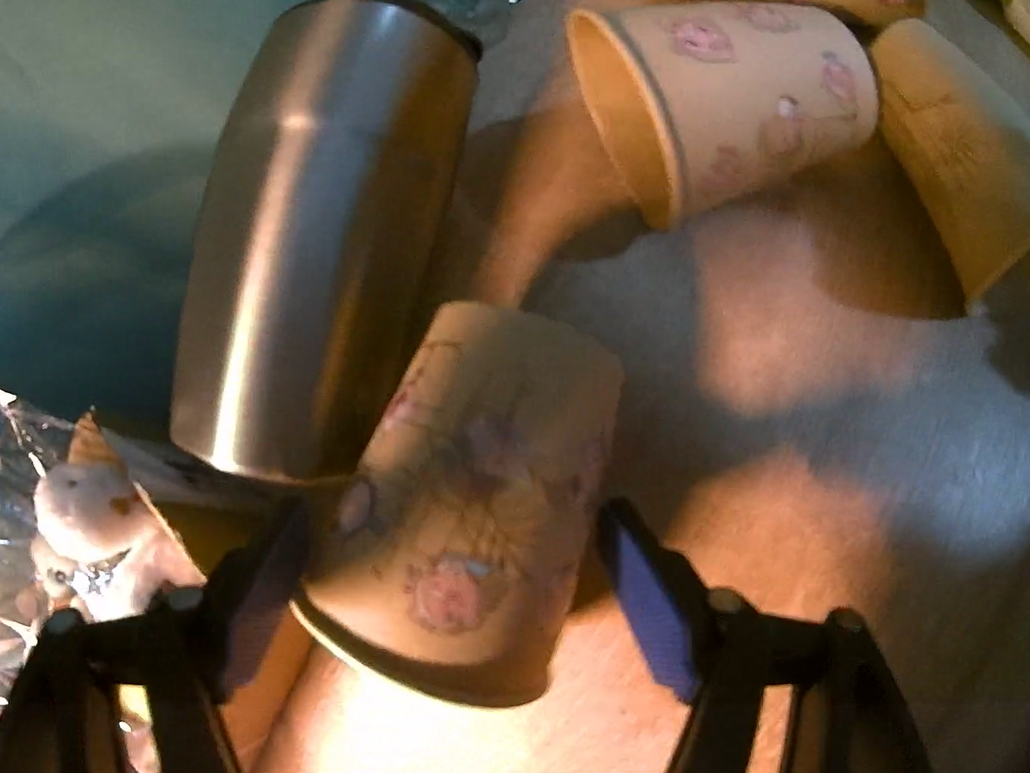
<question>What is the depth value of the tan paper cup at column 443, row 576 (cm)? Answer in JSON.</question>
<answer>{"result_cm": 8.5}</answer>
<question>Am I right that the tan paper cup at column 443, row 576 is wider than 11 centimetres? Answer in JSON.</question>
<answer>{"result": false}</answer>
